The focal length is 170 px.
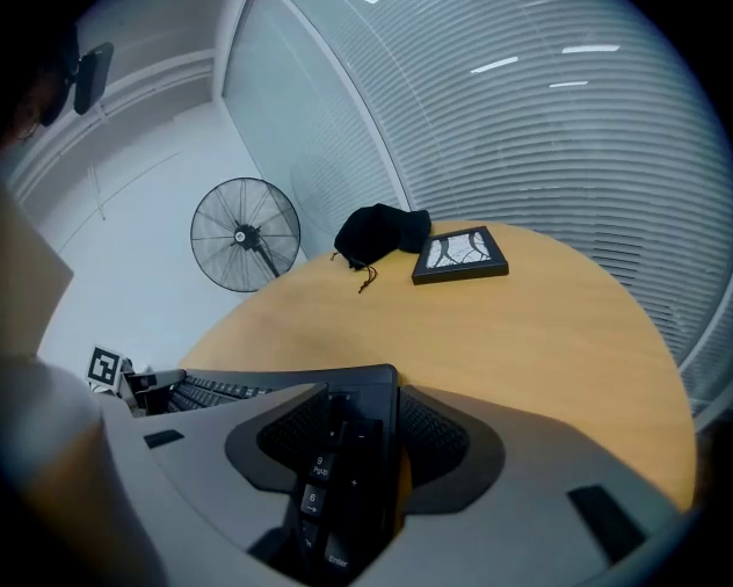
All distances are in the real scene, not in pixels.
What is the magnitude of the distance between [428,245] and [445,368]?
212 mm

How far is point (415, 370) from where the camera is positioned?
0.126 m

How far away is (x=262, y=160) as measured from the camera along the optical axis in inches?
37.75

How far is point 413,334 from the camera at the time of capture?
0.516 ft

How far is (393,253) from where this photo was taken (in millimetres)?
353

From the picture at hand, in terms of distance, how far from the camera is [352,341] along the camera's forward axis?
18.5cm

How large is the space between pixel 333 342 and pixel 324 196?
87.5 centimetres

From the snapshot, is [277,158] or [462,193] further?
[277,158]

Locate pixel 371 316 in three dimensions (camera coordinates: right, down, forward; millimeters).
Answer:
(6, 27, 208)

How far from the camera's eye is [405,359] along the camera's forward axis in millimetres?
140

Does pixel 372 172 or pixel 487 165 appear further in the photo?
pixel 372 172

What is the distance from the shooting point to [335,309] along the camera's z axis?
26.2cm

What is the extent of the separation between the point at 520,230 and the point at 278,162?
124.5 cm

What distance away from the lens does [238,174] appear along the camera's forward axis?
1036 millimetres

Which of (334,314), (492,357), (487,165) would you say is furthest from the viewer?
(487,165)

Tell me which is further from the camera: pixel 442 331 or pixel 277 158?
pixel 277 158

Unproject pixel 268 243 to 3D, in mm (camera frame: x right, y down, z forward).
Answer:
(-651, -337, 1062)

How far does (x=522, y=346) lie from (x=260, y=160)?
1.585 meters

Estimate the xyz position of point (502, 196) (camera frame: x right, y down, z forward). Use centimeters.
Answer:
(36.9, -26.5, 37.1)

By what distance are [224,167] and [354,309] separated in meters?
1.676

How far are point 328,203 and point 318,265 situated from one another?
480 mm

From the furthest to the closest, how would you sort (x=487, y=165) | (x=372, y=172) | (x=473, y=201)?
(x=372, y=172)
(x=473, y=201)
(x=487, y=165)

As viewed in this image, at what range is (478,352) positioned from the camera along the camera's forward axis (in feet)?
0.374
